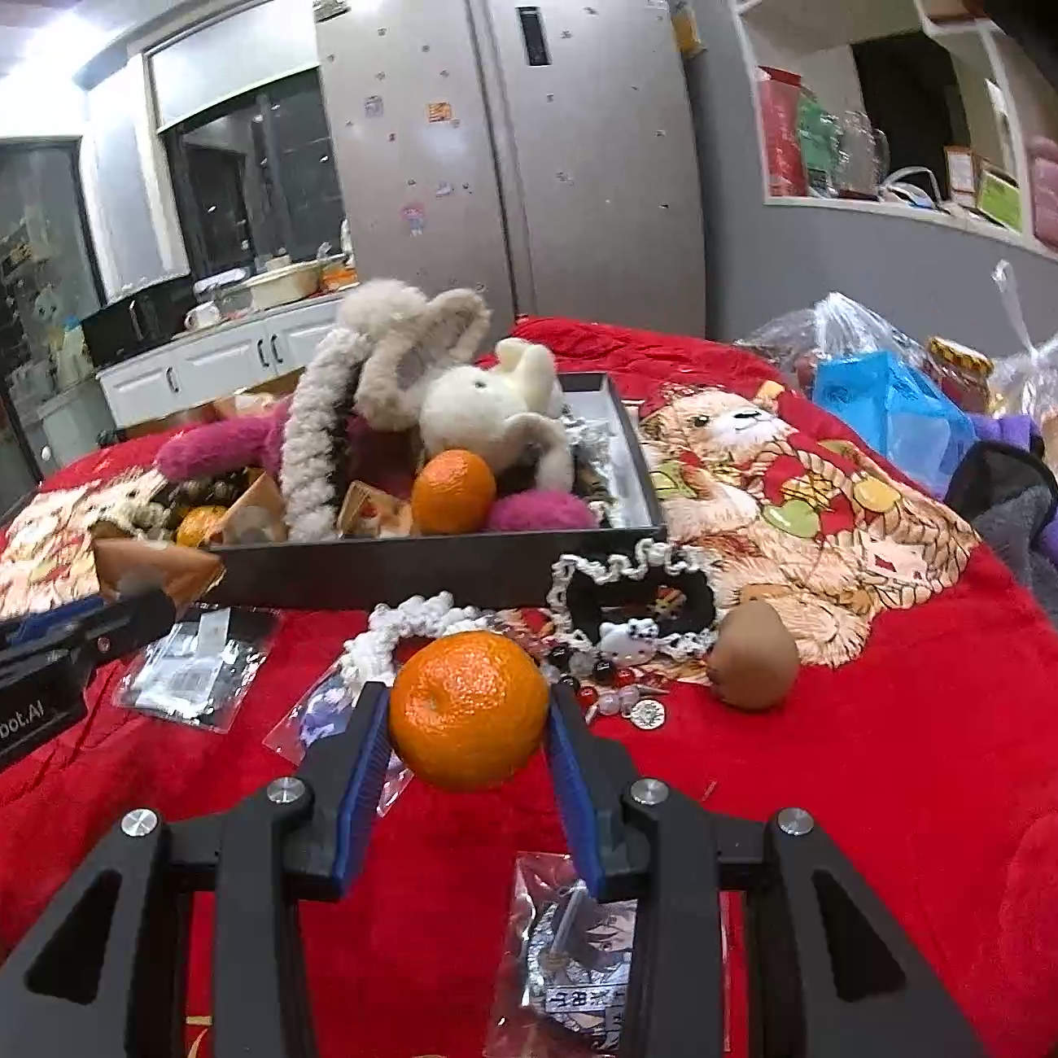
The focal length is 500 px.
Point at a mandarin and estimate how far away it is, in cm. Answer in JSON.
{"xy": [468, 709], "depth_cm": 9.9}
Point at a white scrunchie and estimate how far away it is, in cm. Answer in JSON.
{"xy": [411, 623], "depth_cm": 19.8}
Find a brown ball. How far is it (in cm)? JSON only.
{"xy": [757, 664], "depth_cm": 14.6}
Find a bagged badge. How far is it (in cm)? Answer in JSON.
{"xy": [574, 961], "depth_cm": 9.7}
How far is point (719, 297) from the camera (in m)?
1.07
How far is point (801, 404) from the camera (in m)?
0.31
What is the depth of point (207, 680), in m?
0.20
